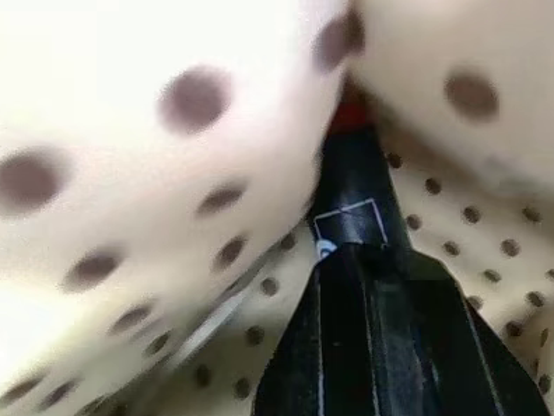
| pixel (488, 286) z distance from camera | 103 mm |
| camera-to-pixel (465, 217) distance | 103 mm |
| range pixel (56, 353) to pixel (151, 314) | 13 mm |
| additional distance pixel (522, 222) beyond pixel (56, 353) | 29 mm |
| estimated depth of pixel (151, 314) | 76 mm |
